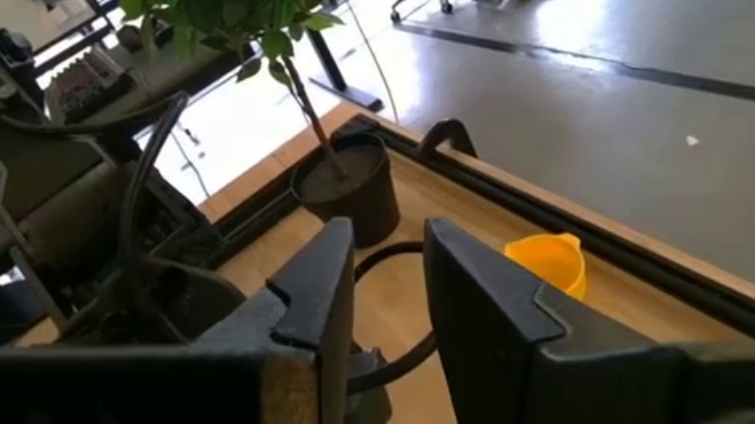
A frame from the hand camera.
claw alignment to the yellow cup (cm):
right: 17.6, down: 20.2
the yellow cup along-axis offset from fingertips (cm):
32.0
